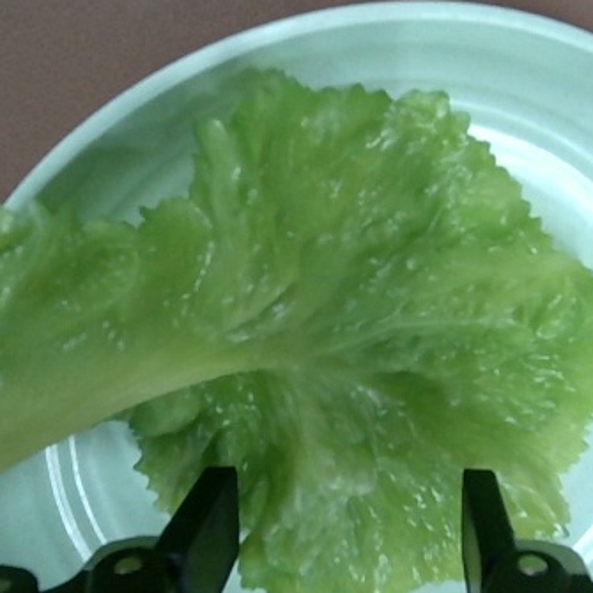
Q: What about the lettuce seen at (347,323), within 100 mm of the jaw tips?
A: yes
